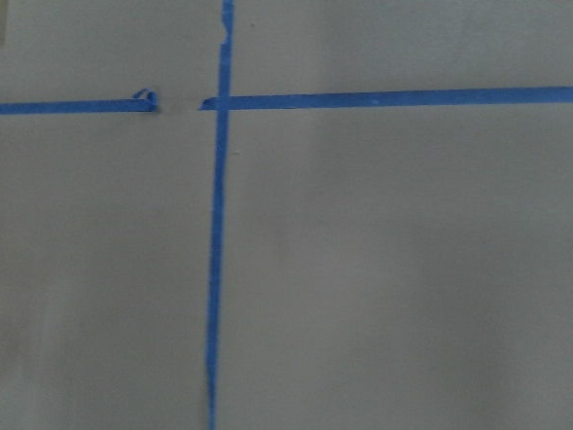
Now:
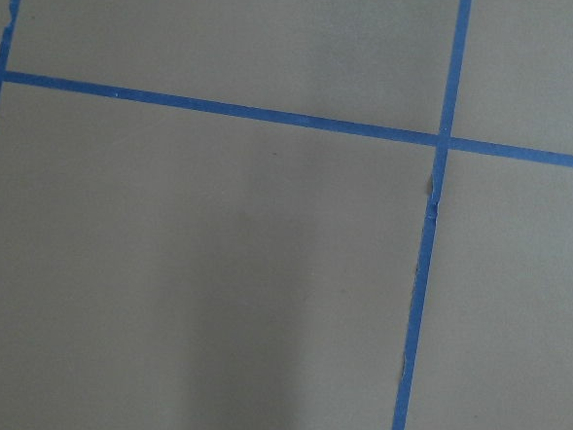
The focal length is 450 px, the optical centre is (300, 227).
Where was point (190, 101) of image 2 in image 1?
[477, 93]
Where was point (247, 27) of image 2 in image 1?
out of view
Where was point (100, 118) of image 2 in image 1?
[358, 135]
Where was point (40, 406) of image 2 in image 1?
out of view
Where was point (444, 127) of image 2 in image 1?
out of view
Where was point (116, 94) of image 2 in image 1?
[373, 102]
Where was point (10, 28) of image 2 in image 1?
[227, 44]
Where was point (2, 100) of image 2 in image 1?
[232, 133]
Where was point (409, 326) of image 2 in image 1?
out of view
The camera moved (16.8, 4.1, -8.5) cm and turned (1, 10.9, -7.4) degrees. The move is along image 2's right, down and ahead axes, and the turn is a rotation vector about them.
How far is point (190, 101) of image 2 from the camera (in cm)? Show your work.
Match in image 1: (477, 93)
Lens distortion: small
With the camera's turn undone = (477, 93) rotated by (-1, -10.9, 7.4) degrees = (398, 126)
Parallax in x = 398 - 190 = 208 px
Pixels from centre = 398 - 300 = 98 px
Depth = (focal length * move right - pixels from centre * move ahead) / parallax = (450 * 16.8 - 98 * (-8.5)) / 208 = (7560 - (-833)) / 208 = 8393 / 208 = 40.4 cm
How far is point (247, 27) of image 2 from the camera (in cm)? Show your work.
Match in image 1: out of view, so can't triangulate
Depth ≈ 40.6 cm
